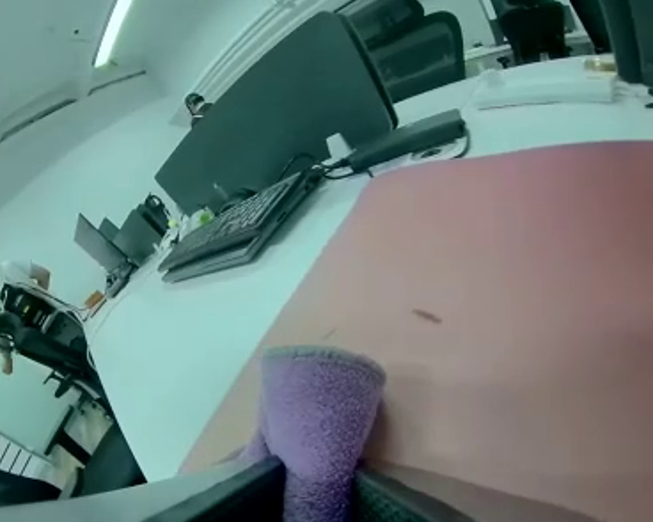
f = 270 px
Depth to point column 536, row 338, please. 104 millimetres
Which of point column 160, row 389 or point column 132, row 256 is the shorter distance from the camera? point column 160, row 389
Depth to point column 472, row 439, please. 85 millimetres
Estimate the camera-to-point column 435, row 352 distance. 126 millimetres
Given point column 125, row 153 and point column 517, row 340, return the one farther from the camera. point column 125, row 153
